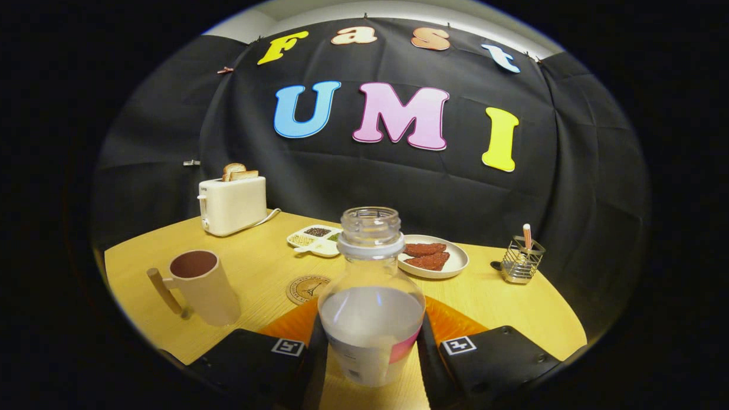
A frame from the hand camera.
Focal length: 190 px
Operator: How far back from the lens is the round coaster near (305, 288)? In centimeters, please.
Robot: It's 25.2 centimeters away.
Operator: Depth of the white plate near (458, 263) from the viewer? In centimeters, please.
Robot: The white plate near (458, 263) sits about 37.4 centimeters away.
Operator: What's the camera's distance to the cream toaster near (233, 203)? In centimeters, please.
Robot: 43.8 centimeters.
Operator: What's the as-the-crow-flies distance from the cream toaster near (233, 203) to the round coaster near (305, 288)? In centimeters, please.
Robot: 35.8 centimeters
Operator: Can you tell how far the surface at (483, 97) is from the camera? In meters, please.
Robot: The depth is 0.553 meters.
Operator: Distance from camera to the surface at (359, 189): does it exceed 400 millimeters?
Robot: Yes.
